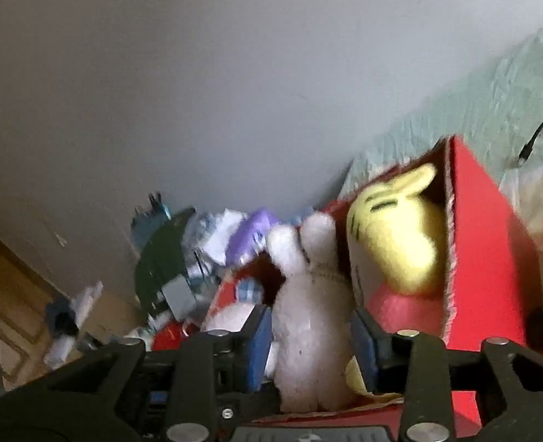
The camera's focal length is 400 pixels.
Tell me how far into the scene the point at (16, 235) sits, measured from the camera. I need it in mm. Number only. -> 1830
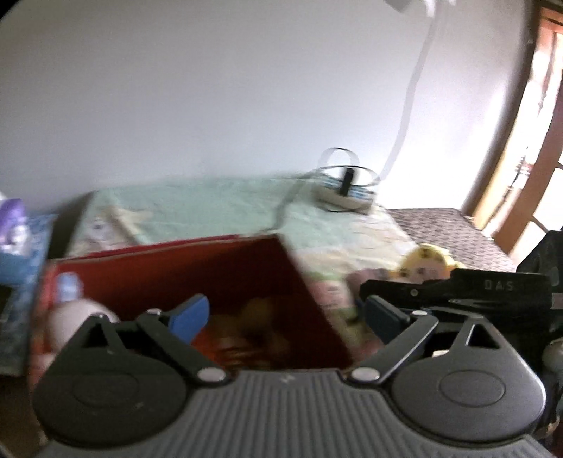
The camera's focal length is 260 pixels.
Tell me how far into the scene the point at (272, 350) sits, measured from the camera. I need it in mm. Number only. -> 294
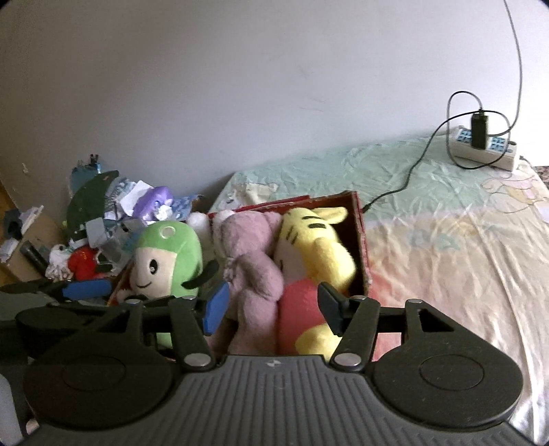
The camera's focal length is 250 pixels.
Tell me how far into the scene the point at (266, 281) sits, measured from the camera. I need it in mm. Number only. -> 208
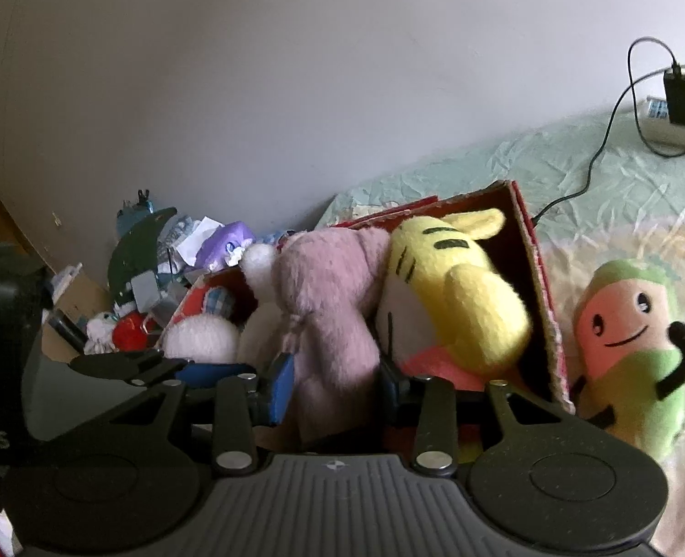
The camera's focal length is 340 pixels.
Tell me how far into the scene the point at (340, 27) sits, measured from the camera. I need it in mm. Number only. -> 459
